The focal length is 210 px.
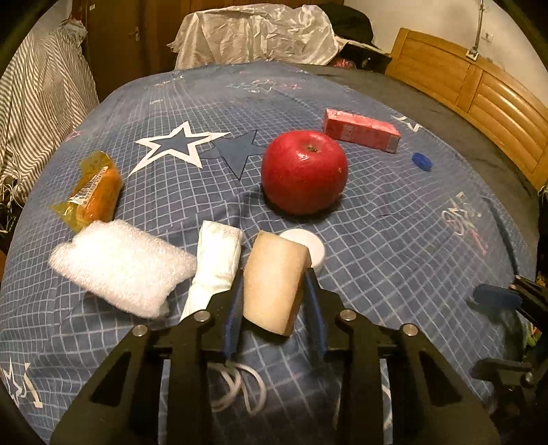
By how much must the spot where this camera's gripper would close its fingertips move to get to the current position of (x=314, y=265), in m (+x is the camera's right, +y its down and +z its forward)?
(0.025, -0.011, 0.002)

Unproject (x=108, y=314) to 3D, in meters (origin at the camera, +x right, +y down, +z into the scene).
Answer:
(-0.116, 0.060, 0.101)

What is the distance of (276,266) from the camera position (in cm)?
10.5

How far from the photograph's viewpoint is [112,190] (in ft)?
0.521

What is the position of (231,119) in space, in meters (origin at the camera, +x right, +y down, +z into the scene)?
(-0.073, -0.178, 0.307)

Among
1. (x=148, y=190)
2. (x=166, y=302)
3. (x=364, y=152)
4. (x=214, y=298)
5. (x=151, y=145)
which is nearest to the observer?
(x=214, y=298)

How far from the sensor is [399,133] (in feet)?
0.904

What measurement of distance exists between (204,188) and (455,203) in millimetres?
332

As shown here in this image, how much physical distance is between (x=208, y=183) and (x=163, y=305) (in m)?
0.129

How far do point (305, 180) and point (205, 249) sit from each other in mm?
88

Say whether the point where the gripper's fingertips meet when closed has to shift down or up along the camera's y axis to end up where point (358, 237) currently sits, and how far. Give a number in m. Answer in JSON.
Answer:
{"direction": "up", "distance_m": 0.027}

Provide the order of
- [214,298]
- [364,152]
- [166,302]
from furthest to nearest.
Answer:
[364,152] → [166,302] → [214,298]

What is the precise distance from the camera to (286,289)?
0.102 metres

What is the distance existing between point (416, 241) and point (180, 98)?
525 mm

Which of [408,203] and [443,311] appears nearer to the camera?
[443,311]

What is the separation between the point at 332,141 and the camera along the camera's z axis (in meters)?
0.170

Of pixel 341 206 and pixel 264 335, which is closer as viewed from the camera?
pixel 264 335

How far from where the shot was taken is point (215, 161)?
8.87 inches

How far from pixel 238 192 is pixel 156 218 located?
3.14 inches

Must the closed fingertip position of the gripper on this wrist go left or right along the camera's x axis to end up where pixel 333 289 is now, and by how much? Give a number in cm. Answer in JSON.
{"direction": "right", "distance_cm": 4.0}

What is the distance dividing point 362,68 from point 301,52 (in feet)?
1.524

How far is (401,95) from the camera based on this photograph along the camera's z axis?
71.0 cm

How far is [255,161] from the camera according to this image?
0.754 feet

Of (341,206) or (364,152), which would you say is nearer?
(341,206)

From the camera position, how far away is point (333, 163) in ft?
0.521

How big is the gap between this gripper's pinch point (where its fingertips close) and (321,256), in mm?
35

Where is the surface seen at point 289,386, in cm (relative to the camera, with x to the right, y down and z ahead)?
(0.8, 8.8, 9.3)
